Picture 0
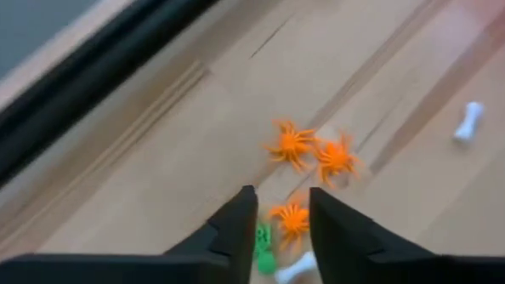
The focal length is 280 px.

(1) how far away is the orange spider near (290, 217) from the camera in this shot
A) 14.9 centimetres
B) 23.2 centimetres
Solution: A
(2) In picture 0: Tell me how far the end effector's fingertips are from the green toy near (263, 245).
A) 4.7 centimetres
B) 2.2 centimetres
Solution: A
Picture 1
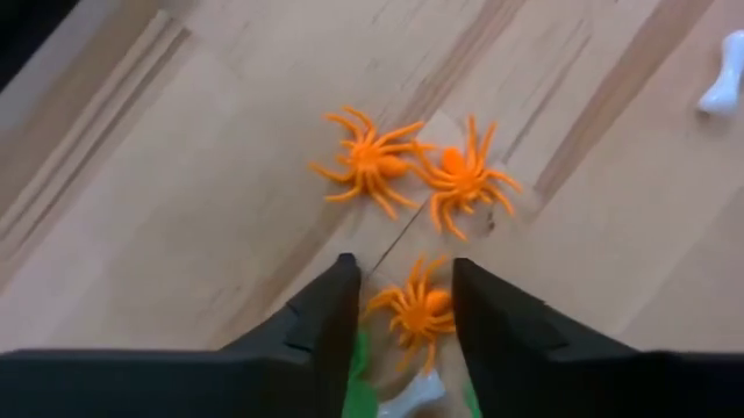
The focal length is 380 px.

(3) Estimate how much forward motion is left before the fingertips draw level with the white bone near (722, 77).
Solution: 1.4 centimetres
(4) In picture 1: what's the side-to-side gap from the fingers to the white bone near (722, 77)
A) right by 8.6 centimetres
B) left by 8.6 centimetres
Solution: A
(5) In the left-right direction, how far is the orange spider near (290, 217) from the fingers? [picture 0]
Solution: right by 0.6 centimetres
